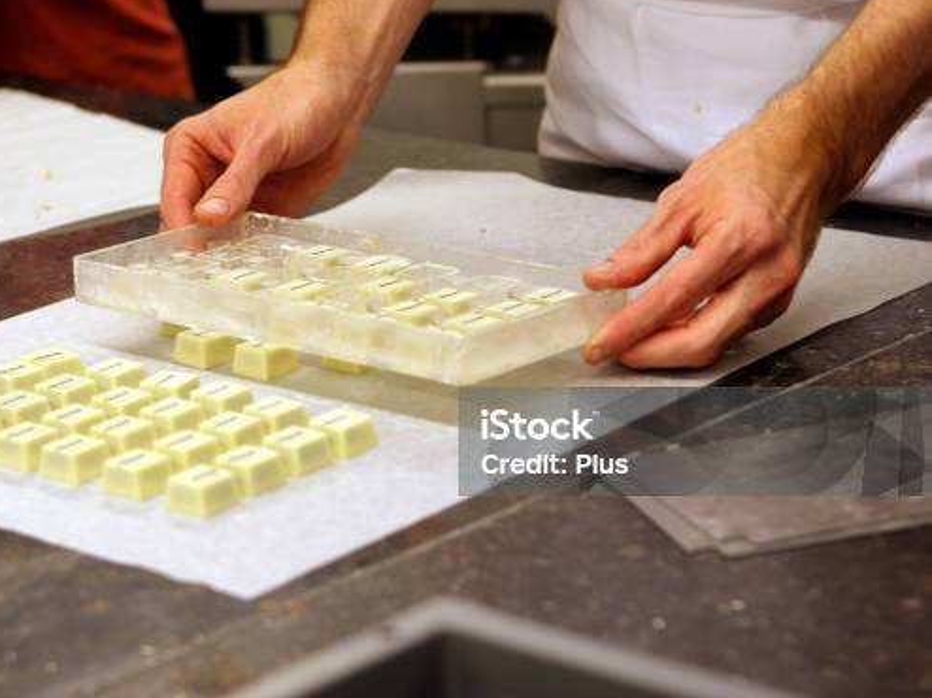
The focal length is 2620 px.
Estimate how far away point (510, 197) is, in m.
1.54
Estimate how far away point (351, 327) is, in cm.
116.6
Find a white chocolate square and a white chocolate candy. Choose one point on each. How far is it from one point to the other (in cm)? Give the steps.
White chocolate square: at (200, 493), depth ≈ 105.6 cm
White chocolate candy: at (300, 449), depth ≈ 109.4 cm
Offset in the image plane ≈ 4.2 cm
Depth offset = 109.4 - 105.6 = 3.8 cm
Distance = sqrt(offset in the image plane^2 + depth offset^2) = sqrt(4.2^2 + 3.8^2) = 5.7 cm
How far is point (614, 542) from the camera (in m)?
1.03
